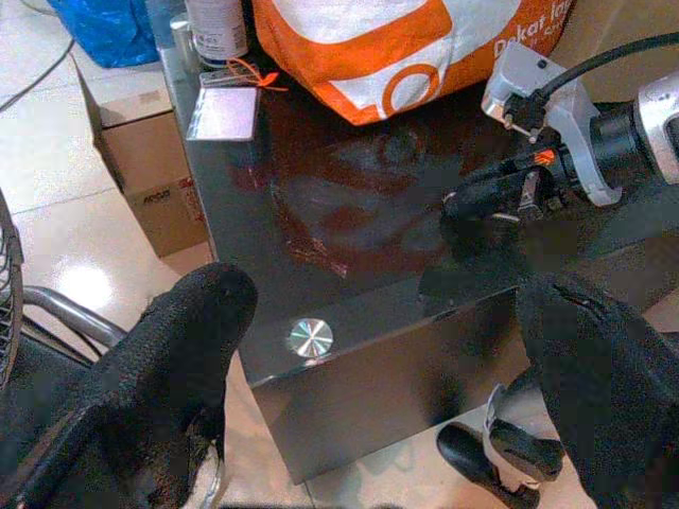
Along the camera's viewing axis, the surface at <214, 135> is 40 centimeters out.
The distance from the camera to the surface at <668, 107> is 22 centimeters.
From the look of it, the surface at <136, 269> is 98 centimeters from the camera.
From the look of it, the surface at <489, 225> is 35 centimeters from the camera.
